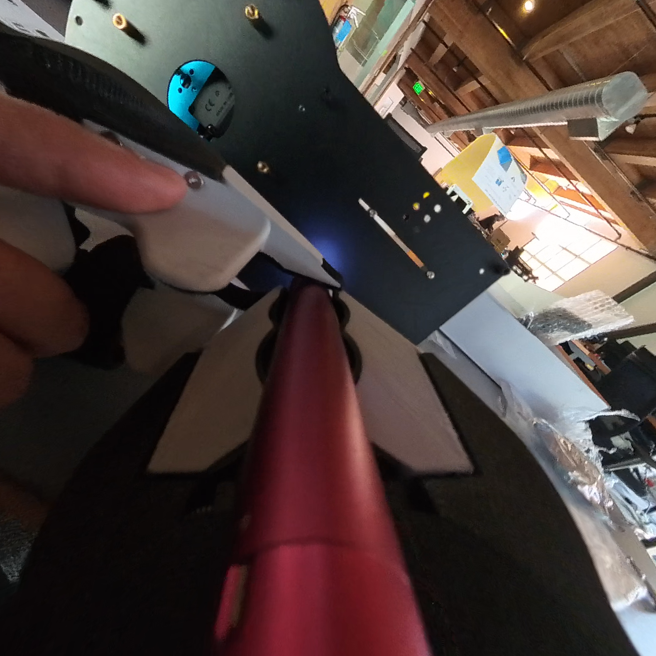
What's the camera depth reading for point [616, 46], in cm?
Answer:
Maybe 423 centimetres.
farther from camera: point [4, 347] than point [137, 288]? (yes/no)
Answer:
No.
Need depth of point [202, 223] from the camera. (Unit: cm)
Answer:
About 10 centimetres from the camera.
